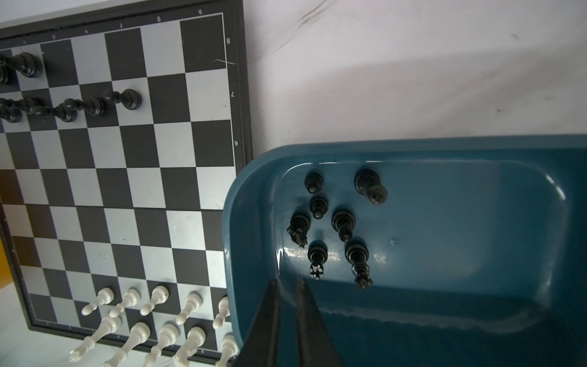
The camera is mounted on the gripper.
Say which is nearer to the lens: the spot at pixel <389, 194> or the spot at pixel <172, 293>.
(a) the spot at pixel <389, 194>
(b) the spot at pixel <172, 293>
-> a
From where the camera is, is the spot at pixel <186, 353> the more distant one compared to the spot at pixel <138, 349>?
(a) No
(b) Yes
-> a
Give the depth of the spot at pixel <331, 200> relative to the camera.
(a) 0.18 m
(b) 0.10 m
(c) 0.57 m
(d) 0.32 m
-> a
distance camera the spot at pixel <125, 27>
(a) 0.24 m
(b) 0.17 m
-> b
Judging from the image, how far is the spot at pixel <186, 353> from the spot at pixel <172, 293>?
(a) 0.24 m
(b) 0.05 m
(c) 0.14 m
(d) 0.08 m
-> b
